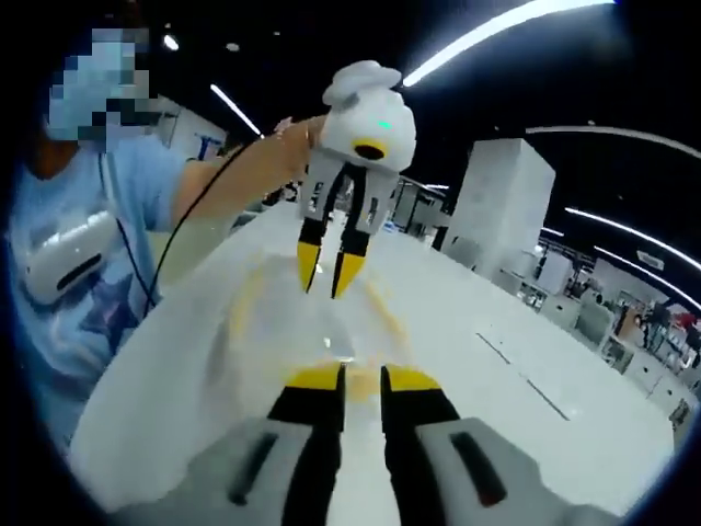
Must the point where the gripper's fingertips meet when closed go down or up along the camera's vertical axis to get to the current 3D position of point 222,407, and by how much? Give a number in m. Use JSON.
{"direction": "down", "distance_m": 0.061}

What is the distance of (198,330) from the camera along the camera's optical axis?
0.683ft

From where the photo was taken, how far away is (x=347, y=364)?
25.1 centimetres

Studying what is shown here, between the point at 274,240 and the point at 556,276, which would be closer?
the point at 274,240

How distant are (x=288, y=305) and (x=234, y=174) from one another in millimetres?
205

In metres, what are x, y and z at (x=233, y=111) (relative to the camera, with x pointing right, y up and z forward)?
(-3.127, 3.730, 3.976)

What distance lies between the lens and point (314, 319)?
324 mm

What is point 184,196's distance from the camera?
0.246 m

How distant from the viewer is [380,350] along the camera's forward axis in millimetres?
299

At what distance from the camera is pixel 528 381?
28.8 centimetres

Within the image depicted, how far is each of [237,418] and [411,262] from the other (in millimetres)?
874

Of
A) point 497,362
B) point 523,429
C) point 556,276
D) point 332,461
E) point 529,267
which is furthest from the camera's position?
point 529,267

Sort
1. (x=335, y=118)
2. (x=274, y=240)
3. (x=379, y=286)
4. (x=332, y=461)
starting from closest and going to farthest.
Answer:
(x=332, y=461)
(x=335, y=118)
(x=379, y=286)
(x=274, y=240)

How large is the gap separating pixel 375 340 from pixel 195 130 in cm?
601.8

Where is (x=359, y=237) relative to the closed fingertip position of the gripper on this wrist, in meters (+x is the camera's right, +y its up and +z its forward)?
(-0.015, 0.082, 0.091)

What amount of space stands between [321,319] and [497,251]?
3.062 meters

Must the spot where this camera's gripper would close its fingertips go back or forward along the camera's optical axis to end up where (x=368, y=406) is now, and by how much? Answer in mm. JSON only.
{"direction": "forward", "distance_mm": 69}

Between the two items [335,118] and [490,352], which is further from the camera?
[490,352]

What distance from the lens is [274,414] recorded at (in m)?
0.063

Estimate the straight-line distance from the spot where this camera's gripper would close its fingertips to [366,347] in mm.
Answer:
177

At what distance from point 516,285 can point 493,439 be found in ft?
11.885

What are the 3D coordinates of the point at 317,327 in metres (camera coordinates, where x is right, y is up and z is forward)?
(-0.064, -0.085, 0.308)

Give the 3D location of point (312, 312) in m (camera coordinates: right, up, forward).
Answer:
(-0.077, -0.071, 0.339)

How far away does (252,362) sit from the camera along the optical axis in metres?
0.202

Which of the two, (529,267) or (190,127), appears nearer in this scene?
(529,267)

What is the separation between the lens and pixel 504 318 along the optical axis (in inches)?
23.22

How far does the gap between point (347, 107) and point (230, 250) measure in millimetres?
434
